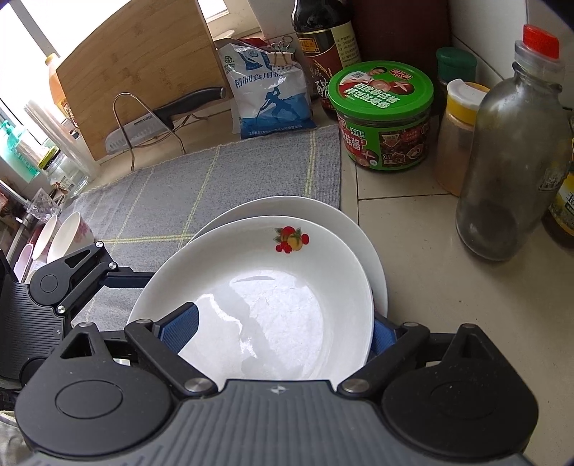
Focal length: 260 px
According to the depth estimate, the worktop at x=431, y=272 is 7 inches from the camera.
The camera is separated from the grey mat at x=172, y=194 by 14 inches.
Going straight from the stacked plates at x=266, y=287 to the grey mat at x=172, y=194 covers 10 inches.
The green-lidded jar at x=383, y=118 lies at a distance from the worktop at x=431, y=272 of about 5 inches.
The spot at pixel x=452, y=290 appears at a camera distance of 7 inches.
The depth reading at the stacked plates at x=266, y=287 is 7 inches.
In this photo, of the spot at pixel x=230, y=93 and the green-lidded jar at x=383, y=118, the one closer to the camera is the green-lidded jar at x=383, y=118.
